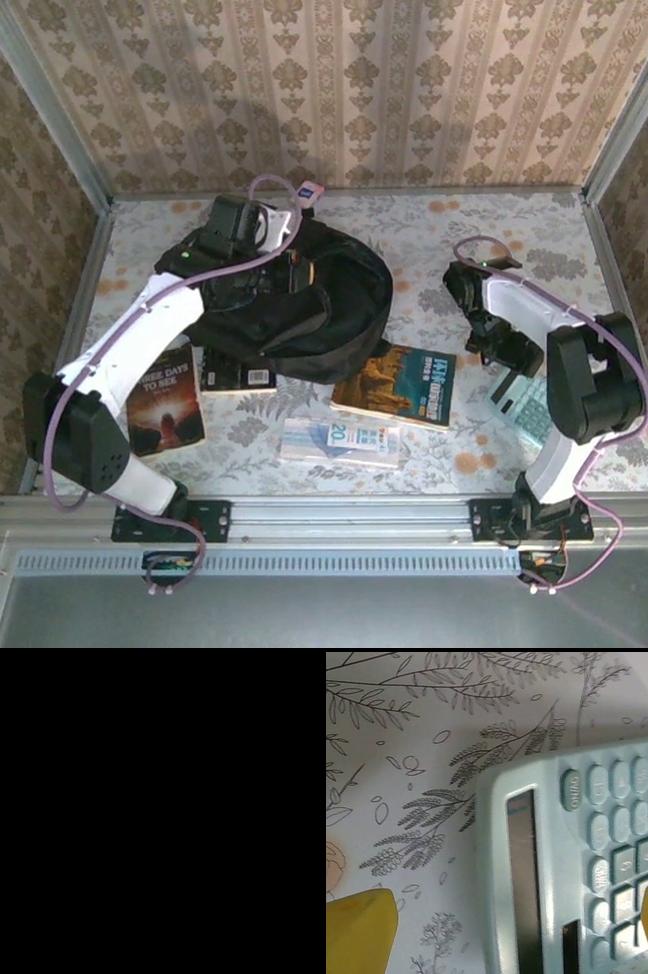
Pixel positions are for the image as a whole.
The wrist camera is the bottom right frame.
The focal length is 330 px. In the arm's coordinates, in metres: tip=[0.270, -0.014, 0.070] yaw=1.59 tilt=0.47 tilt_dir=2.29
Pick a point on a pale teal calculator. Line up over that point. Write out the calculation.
Pale teal calculator: pixel (613, 854)
Spot straight below the gripper: (497, 873)
Gap right in the image ≈ 0.064 m
Gap up in the image ≈ -0.010 m, ignoring height (the point only appears above the landing spot because of the viewpoint)
Image right, in the arm's axes = (cos(yaw), sin(yaw)) = (cos(1.59), sin(1.59)) = (-0.019, 1.000)
Image up, in the arm's axes = (-sin(yaw), cos(yaw)) = (-1.000, -0.019)
Move = gap right × image right + gap up × image up = 0.064 × (-0.019, 1.000) + (-0.010) × (-1.000, -0.019) = (0.009, 0.064) m
New position = tip + move = (0.270, -0.014) + (0.009, 0.064) = (0.279, 0.050) m
Distance to move = √(0.009² + 0.064²) = 0.065 m
Lined up already (within 0.02 m)? 0.065 ≥ 0.02, so no
